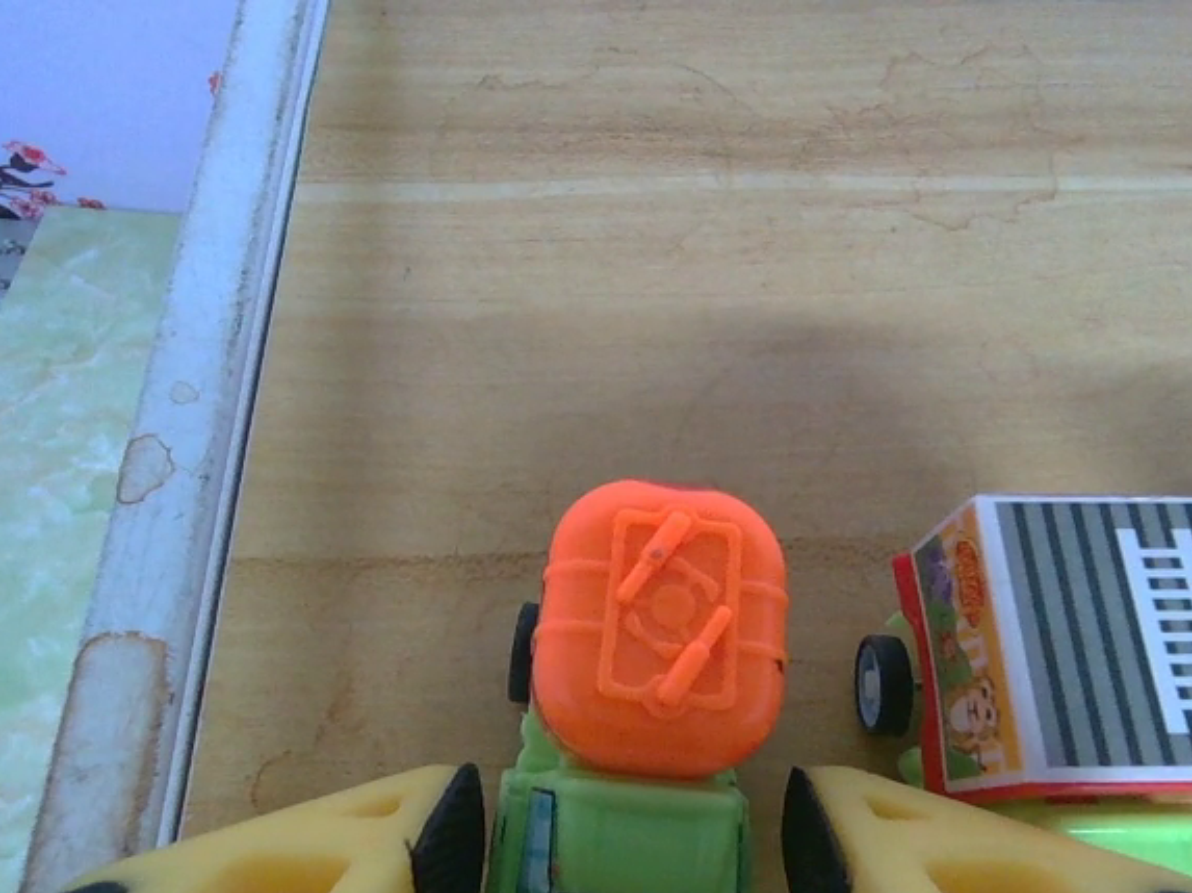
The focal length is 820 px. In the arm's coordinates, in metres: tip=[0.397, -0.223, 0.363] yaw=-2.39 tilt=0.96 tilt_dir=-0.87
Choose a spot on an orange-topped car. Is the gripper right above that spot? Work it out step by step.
Orange-topped car: at (658, 648)
Where the gripper would land: (635, 754)
Offset right in the picture ≈ 0.000 m
Offset up in the picture ≈ 0.008 m
Picture right, in the arm's axes = (cos(yaw), sin(yaw)) = (cos(-2.39), sin(-2.39)) = (-0.731, -0.683)
Picture up, in the arm's axes = (-sin(yaw), cos(yaw)) = (0.683, -0.731)
Move = offset right × picture right + offset up × picture up = 0.000 × (-0.731, -0.683) + 0.008 × (0.683, -0.731) = (0.005, -0.006) m
Target = tip + move = (0.397, -0.223) + (0.005, -0.006) = (0.402, -0.229) m
Distance to move = √(0.005² + (-0.006)²) = 0.008 m
Lined up (within 0.02 m)? 0.008 < 0.02, so yes
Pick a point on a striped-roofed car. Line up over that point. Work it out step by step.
Striped-roofed car: at (1084, 656)
Where the gripper would land: (635, 754)
Offset right in the picture ≈ 0.042 m
Offset up in the picture ≈ 0.006 m
Picture right, in the arm's axes = (cos(yaw), sin(yaw)) = (cos(-2.39), sin(-2.39)) = (-0.731, -0.683)
Picture up, in the arm's axes = (-sin(yaw), cos(yaw)) = (0.683, -0.731)
Move = offset right × picture right + offset up × picture up = 0.042 × (-0.731, -0.683) + 0.006 × (0.683, -0.731) = (-0.027, -0.033) m
Target = tip + move = (0.397, -0.223) + (-0.027, -0.033) = (0.370, -0.256) m
Distance to move = √((-0.027)² + (-0.033)²) = 0.043 m
Lined up before the move (within 0.02 m)? 0.043 ≥ 0.02, so no
